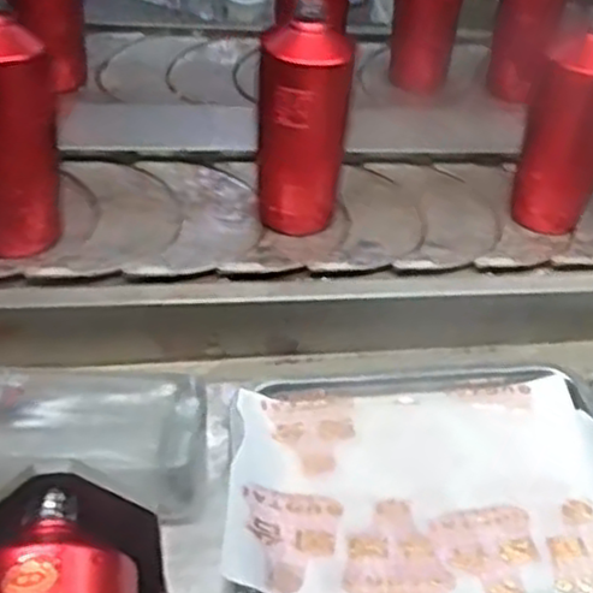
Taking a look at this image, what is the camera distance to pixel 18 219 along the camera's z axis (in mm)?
723

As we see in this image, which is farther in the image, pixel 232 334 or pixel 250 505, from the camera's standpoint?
pixel 232 334

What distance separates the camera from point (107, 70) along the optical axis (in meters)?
1.00

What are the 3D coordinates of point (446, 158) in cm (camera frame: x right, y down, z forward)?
(16.4, -15.1, 89.5)

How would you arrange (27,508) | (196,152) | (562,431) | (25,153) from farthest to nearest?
(196,152) > (25,153) > (562,431) > (27,508)

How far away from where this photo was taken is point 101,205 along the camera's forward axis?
2.632 feet

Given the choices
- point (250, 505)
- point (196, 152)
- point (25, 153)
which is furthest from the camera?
point (196, 152)

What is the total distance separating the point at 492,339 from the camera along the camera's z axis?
0.75 meters

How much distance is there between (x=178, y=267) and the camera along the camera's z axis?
2.422 feet

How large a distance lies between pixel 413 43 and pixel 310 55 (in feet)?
1.14

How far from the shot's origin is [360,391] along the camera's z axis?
66.0cm

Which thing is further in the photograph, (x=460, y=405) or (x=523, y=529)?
(x=460, y=405)

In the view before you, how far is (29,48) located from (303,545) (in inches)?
16.33

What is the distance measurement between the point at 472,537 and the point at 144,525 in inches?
8.70

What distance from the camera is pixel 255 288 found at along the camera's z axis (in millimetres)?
711

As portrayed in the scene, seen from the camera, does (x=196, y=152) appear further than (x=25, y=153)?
Yes

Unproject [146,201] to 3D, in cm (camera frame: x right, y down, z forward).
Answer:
(-13.9, -9.1, 81.6)

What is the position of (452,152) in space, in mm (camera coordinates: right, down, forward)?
(172, -158, 898)

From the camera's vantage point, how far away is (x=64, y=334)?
0.70m

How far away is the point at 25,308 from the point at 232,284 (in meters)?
0.16

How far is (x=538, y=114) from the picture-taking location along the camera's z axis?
75.7 cm

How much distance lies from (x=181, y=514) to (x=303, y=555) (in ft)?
0.28

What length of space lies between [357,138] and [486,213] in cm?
17.2
